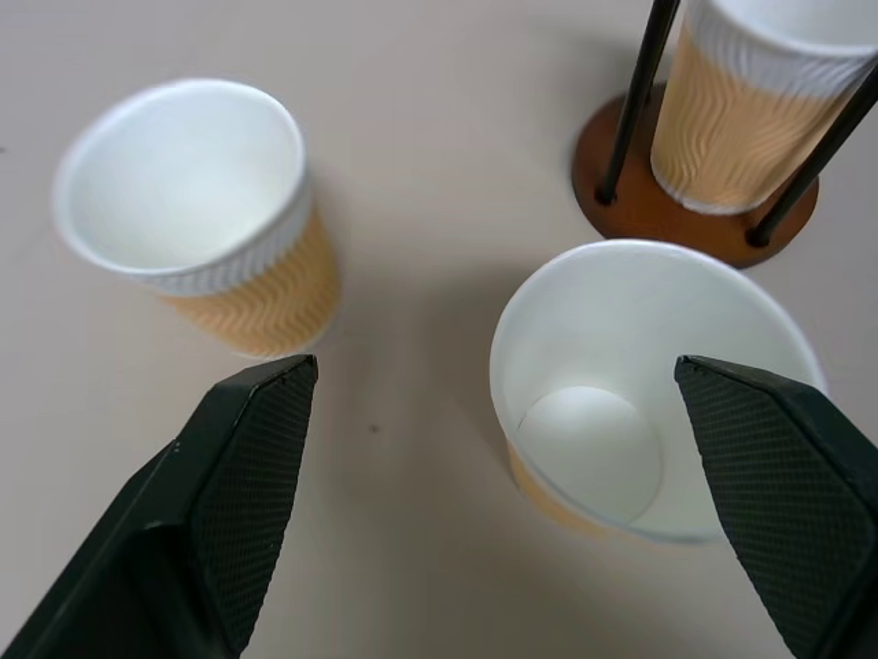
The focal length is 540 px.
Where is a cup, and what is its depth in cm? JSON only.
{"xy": [184, 188], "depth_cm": 19.3}
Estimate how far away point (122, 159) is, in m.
0.176
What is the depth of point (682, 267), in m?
0.143
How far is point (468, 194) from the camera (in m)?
0.253
